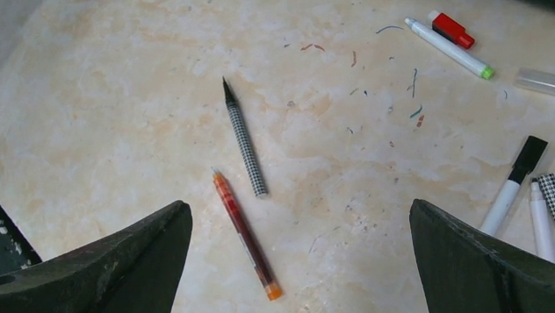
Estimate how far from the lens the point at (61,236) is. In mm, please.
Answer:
Looks like 393mm.
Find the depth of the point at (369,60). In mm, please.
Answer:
310mm, roughly.
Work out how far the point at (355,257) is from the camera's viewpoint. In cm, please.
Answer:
Estimated at 27.7cm.
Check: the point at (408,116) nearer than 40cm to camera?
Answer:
yep
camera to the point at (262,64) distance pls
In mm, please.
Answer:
Somewhere near 350mm.
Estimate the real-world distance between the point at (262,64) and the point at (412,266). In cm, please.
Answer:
Looks like 21.5cm.
